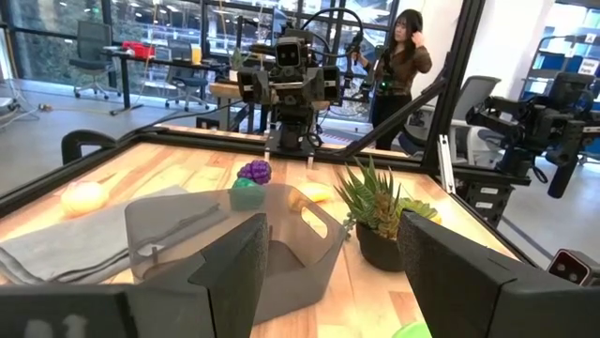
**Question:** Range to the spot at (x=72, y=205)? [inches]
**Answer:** 15.2 inches

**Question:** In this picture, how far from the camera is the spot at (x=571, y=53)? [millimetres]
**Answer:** 4242 millimetres

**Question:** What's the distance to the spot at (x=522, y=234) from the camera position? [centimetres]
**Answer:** 255.7 centimetres

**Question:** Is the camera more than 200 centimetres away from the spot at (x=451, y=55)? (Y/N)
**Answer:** N

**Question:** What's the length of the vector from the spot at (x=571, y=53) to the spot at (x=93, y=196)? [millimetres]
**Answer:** 5847 millimetres

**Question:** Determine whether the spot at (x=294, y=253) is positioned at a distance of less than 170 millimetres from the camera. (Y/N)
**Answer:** N

